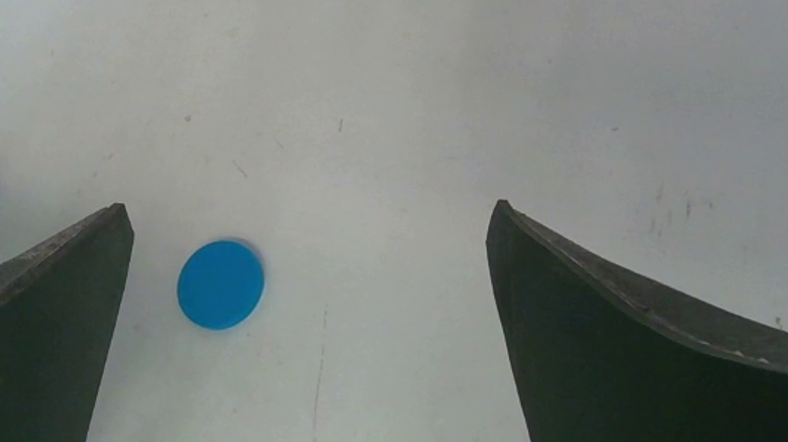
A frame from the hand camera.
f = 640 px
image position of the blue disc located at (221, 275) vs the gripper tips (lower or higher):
lower
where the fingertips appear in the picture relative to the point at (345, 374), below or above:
above
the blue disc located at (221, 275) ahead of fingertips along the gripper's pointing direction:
9.1 centimeters
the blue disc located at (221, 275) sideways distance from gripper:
4.9 centimeters left
